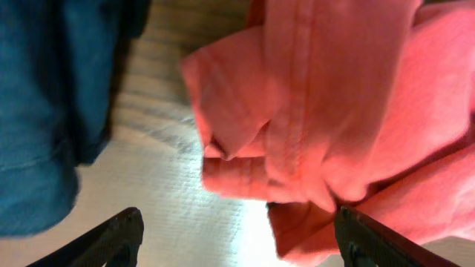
Operator: If this photo were rotated a quarter turn clockwise, which part would the red cloth at column 332, row 92 end up in, top or bottom?
Robot: bottom
Operator: After turning this image 90 degrees to the left, is the red cloth at column 332, row 92 in the top or bottom half?
Robot: top
